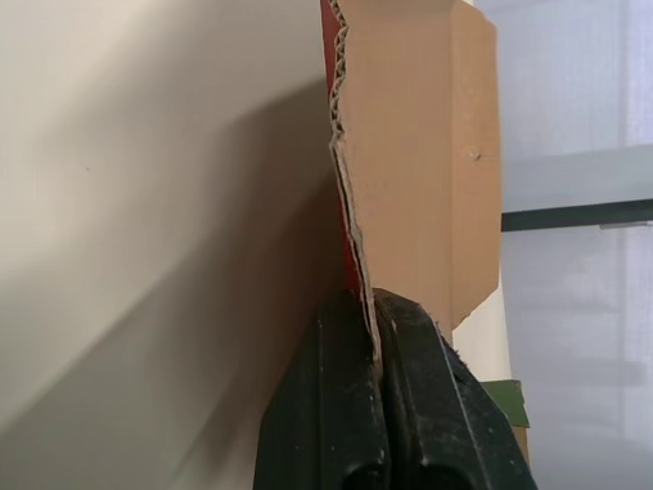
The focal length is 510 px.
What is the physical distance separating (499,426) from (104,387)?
2.25 inches

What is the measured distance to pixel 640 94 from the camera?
2.506ft

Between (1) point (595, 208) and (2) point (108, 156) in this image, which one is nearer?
(2) point (108, 156)

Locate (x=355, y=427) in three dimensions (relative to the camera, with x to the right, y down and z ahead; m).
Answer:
(0.003, 0.021, 0.060)

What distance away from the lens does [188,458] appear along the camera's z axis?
8.8 centimetres

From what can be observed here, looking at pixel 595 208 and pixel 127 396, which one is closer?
pixel 127 396

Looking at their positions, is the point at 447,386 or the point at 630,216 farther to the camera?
the point at 630,216

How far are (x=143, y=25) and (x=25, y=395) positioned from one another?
0.065m

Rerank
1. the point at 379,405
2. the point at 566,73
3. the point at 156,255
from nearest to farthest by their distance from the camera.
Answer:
the point at 379,405 → the point at 156,255 → the point at 566,73

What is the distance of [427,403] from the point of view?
63 millimetres

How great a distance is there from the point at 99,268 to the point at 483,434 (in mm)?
60

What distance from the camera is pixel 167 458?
85mm

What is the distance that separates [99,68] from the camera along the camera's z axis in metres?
0.083

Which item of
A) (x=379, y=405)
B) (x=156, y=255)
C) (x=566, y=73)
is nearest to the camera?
(x=379, y=405)

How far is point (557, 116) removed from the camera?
79.8cm

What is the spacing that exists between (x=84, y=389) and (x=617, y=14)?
0.864 meters

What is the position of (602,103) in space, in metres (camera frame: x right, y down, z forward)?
(0.416, -0.213, 0.779)

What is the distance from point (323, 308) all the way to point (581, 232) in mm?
867

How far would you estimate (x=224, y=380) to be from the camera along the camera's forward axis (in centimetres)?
9.8

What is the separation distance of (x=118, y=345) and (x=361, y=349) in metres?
0.039

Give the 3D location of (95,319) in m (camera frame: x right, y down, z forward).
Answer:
(-0.035, 0.011, 0.077)

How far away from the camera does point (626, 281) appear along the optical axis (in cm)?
84.6

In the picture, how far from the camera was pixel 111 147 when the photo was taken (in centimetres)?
8.3
